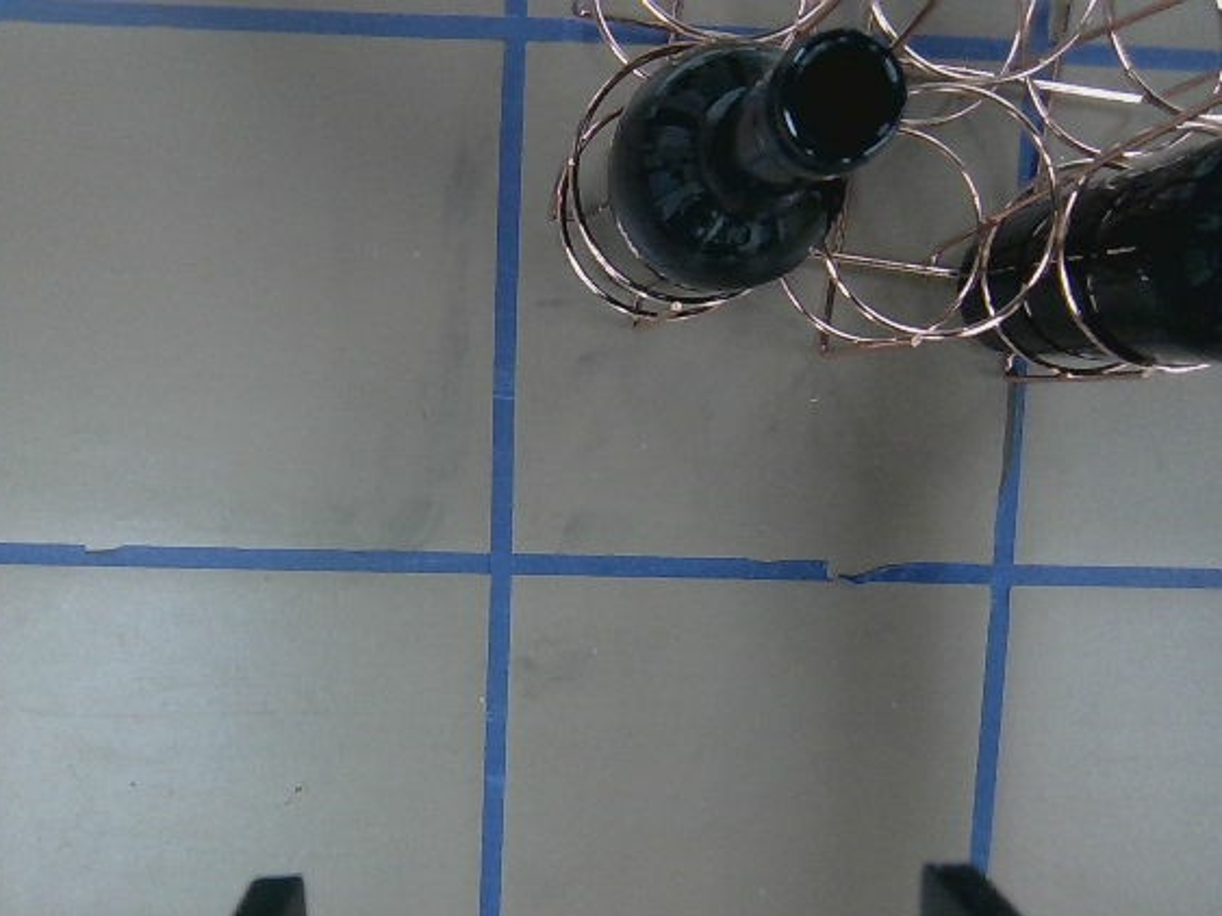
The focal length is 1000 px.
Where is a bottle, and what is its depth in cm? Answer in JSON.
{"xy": [736, 146], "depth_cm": 24.2}
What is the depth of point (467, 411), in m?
0.458
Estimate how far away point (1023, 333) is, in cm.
41.2
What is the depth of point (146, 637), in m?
0.463
